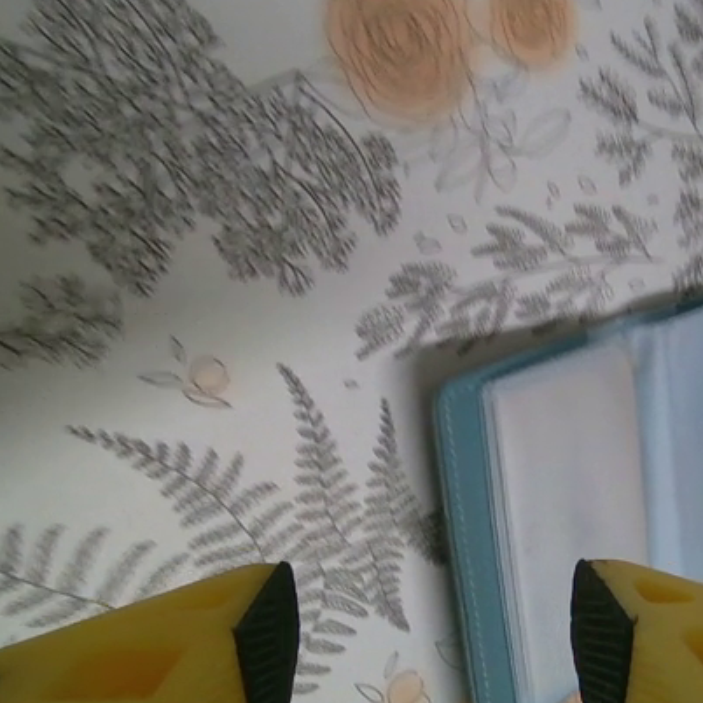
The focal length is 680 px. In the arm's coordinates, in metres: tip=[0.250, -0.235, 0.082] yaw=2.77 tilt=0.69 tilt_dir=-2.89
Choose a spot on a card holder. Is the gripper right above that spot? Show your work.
Card holder: at (626, 501)
Spot straight below the gripper: (259, 482)
Error right in the picture ≈ 0.112 m
Error up in the picture ≈ -0.024 m
Picture right, in the arm's axes = (cos(yaw), sin(yaw)) = (cos(2.77), sin(2.77)) = (-0.932, 0.363)
Picture up, in the arm's axes = (-sin(yaw), cos(yaw)) = (-0.363, -0.932)
Move = error right · picture right + error up · picture up = 0.112 · (-0.932, 0.363) + (-0.024) · (-0.363, -0.932) = (-0.096, 0.063) m
Target = tip + move = (0.250, -0.235) + (-0.096, 0.063) = (0.154, -0.172) m
Distance to move = √((-0.096)² + 0.063²) = 0.115 m
Lined up (within 0.02 m)? 0.115 ≥ 0.02, so no
